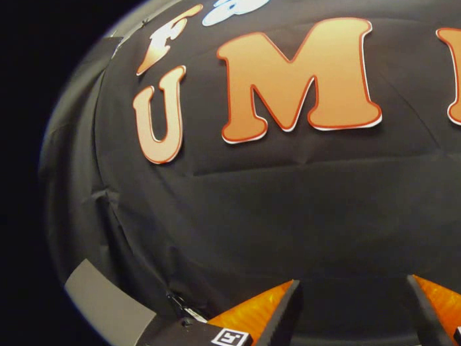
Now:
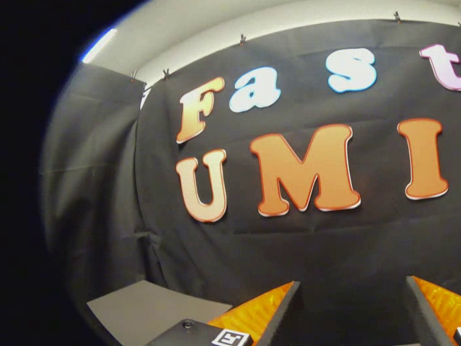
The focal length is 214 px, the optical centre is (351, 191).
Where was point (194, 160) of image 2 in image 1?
[150, 88]
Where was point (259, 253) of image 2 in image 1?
[226, 202]
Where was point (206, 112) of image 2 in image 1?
[173, 36]
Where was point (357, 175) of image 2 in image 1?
[378, 81]
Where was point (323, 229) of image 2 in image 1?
[320, 162]
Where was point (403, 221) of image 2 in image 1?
[440, 156]
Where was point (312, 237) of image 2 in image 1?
[303, 172]
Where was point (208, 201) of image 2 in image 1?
[163, 135]
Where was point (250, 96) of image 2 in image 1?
[229, 8]
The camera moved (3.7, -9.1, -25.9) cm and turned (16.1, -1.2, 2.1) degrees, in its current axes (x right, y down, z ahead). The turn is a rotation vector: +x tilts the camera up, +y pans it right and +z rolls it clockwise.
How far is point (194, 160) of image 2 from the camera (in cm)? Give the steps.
Same point in image 1: (150, 88)
Lens distortion: too large to triangulate
Depth by eye ≈ 72.6 cm
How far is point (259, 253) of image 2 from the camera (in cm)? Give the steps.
Same point in image 1: (226, 202)
Lens distortion: too large to triangulate
Depth by eye ≈ 72.4 cm
